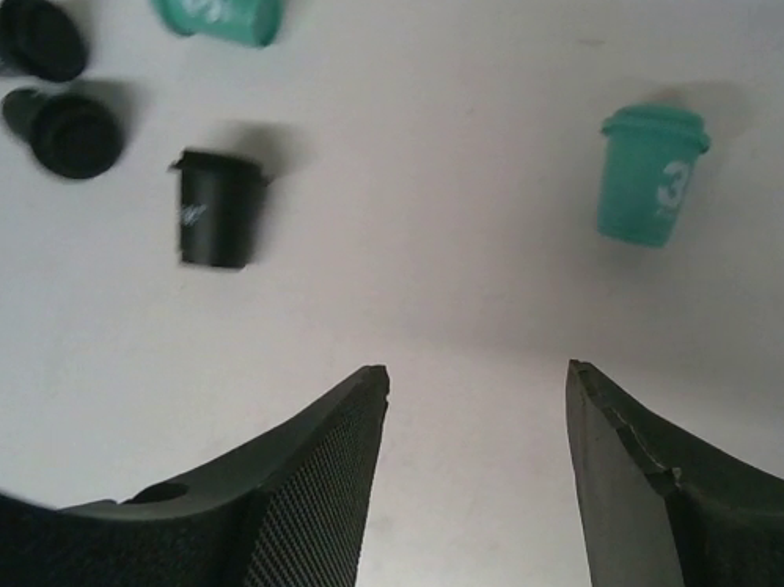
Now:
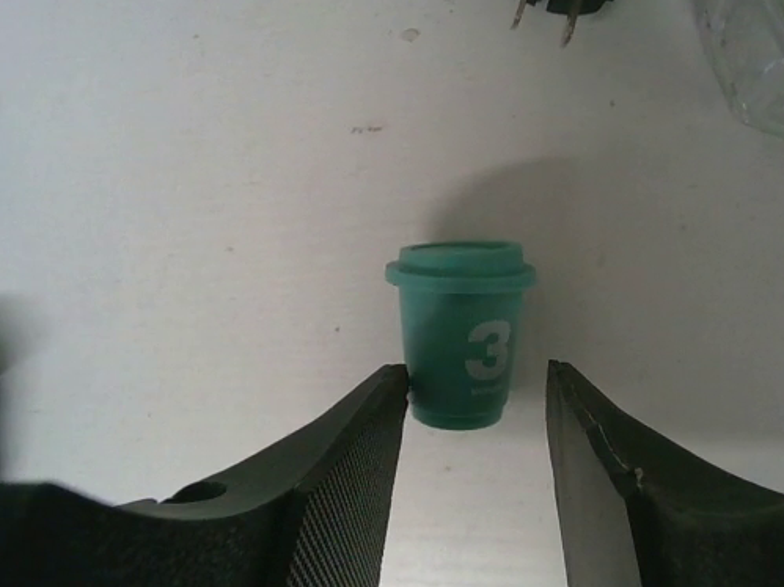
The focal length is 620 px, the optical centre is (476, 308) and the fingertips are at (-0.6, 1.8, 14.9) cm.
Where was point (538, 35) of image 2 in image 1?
out of view
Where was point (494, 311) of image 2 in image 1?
[681, 152]
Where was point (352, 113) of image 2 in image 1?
[583, 30]
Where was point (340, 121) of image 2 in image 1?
[572, 34]
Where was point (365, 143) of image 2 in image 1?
[588, 52]
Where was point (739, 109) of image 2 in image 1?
out of view
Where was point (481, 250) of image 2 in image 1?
[678, 110]
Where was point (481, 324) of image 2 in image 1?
[672, 162]
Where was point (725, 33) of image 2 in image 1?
out of view
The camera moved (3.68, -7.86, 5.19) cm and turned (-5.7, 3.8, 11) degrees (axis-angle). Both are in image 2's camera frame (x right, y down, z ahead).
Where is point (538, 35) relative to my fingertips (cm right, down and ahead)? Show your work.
Match in image 1: out of view, so can't triangulate
Depth by eye: about 16.2 cm
Right of the camera = (x - centre x) * depth / focal length = (538 - 476) * 16.2 / 620 = 1.6 cm
Down from the camera = (y - centre y) * depth / focal length = (35 - 308) * 16.2 / 620 = -7.1 cm
Offset = (right, down, depth) - fingertips = (1.6, -7.1, 16.2) - (-0.6, 1.8, 14.9) = (2.2, -8.9, 1.3) cm
If I closed now, would that point be between the fingertips? no
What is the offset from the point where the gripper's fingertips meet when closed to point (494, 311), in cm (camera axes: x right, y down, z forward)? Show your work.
Match in image 1: (681, 152)
Lens distortion: small
Corrected for the turn = (681, 152) rotated by (5.7, -3.8, -11) degrees = (603, 55)
Disparity in y = 55 - 311 = -256 px
Pixels from centre = 55 - 308 = -253 px
Depth = (focal length * move down - pixels from centre * move ahead) / disparity = (620 * (-7.86) - (-253) * 5.19) / (-256) = (-4873.2 - (-1313.07)) / (-256) = -3560.13 / (-256) = 13.9 cm
Right of the camera = (x - centre x) * depth / focal length = (494 - 476) * 13.9 / 620 = 0.4 cm
Down from the camera = (y - centre y) * depth / focal length = (311 - 308) * 13.9 / 620 = 0.1 cm
Offset = (right, down, depth) - fingertips = (0.4, 0.1, 13.9) - (-0.6, 1.8, 14.9) = (1.0, -1.7, -1.0) cm
If I closed now, would that point be between the fingertips? no
